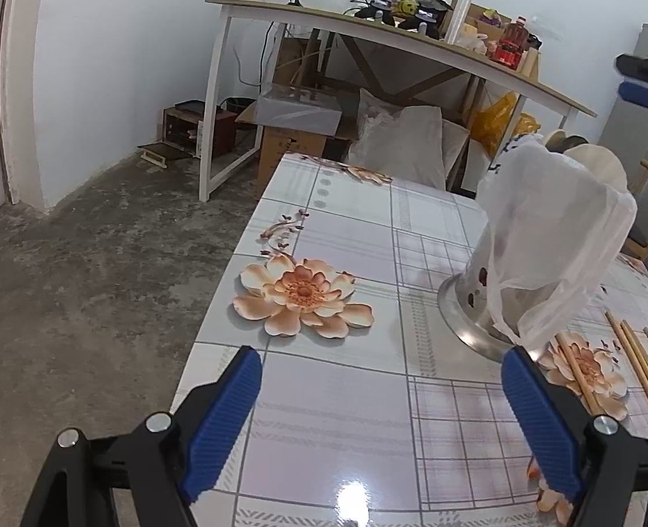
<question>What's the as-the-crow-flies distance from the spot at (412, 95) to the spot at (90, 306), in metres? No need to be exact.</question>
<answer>1.7m</answer>
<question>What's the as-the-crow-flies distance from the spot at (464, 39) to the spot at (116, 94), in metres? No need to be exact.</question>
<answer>1.6m</answer>
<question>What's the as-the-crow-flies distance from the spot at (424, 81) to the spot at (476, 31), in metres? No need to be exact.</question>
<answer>0.4m</answer>
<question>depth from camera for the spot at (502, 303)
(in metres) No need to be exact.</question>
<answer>0.2m</answer>
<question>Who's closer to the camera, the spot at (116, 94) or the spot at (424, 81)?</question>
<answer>the spot at (116, 94)</answer>
